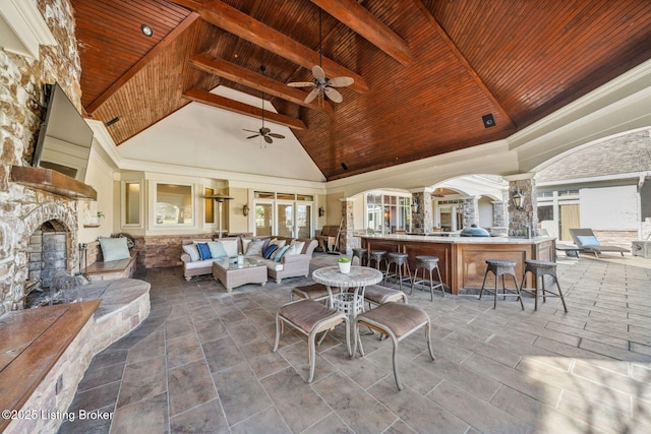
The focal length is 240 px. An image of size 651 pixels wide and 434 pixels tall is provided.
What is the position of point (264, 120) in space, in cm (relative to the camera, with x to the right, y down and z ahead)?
(-203, -324, 795)

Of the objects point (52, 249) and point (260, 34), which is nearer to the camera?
point (52, 249)

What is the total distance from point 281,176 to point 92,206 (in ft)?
19.2

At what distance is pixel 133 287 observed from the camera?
11.8 feet

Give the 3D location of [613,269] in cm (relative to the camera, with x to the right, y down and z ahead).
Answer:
(760, 139, 625)

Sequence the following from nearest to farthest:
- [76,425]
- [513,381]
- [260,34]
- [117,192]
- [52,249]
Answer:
[76,425], [513,381], [52,249], [260,34], [117,192]

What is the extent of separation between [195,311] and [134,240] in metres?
5.00

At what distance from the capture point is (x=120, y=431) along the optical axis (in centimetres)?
163

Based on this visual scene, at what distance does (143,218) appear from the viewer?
7.20m

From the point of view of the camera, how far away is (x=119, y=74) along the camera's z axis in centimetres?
394

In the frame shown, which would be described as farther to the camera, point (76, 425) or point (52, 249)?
point (52, 249)

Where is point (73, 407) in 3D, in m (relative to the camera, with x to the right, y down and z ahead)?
(-1.97, 1.49, 1.86)

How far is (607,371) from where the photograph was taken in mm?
2215

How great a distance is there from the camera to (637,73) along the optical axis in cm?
295

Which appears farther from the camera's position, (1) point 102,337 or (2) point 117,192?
(2) point 117,192

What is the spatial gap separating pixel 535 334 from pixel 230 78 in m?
7.15

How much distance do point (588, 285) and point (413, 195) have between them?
14.1ft

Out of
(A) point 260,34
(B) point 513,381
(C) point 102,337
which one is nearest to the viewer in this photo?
(B) point 513,381

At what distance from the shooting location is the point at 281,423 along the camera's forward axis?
5.56 ft

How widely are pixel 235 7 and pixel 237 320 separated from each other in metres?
5.16

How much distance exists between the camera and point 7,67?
2.09 metres

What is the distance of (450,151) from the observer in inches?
249

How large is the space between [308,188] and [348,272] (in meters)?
8.06
